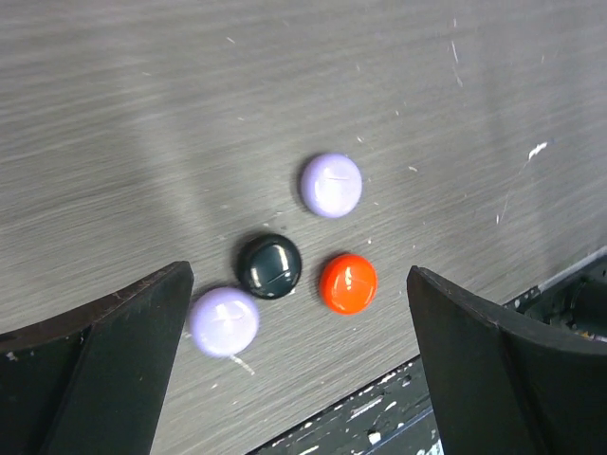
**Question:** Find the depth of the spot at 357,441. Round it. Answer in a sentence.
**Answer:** The depth is 34cm.

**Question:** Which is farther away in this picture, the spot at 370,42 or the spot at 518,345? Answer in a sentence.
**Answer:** That would be the spot at 370,42.

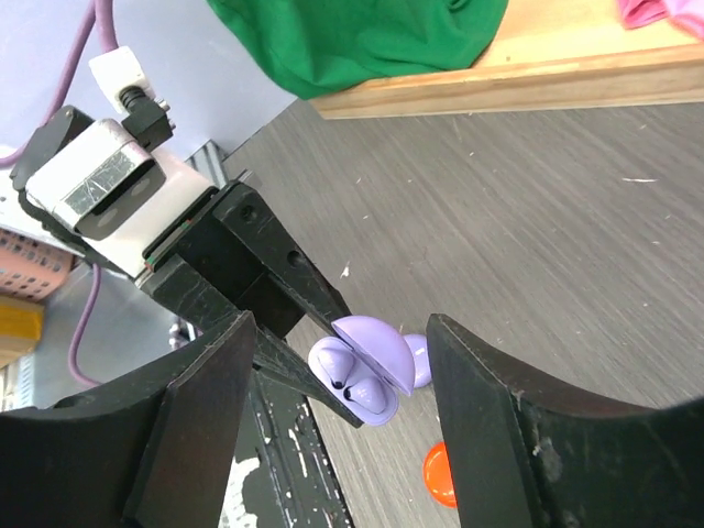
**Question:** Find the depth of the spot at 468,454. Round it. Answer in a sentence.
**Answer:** The depth is 10cm.

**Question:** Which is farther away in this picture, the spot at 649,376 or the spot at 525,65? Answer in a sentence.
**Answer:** That would be the spot at 525,65.

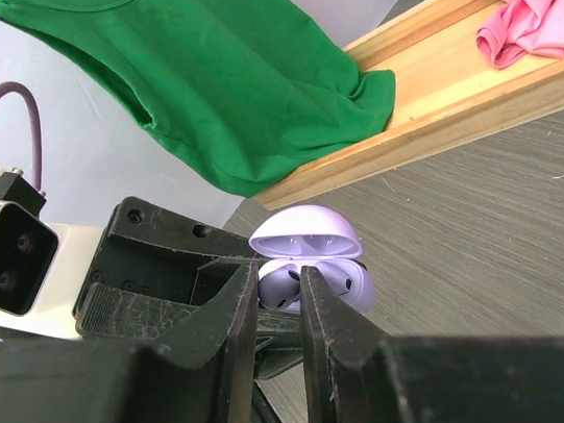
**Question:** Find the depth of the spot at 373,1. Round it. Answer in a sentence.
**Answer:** The depth is 76cm.

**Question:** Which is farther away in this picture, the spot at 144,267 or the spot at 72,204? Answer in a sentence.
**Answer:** That would be the spot at 72,204.

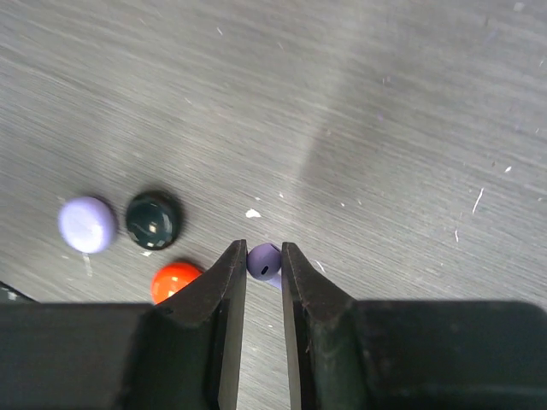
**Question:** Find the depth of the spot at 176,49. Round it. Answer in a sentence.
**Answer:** The depth is 24cm.

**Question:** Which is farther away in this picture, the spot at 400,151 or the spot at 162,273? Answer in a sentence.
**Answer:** That would be the spot at 162,273.

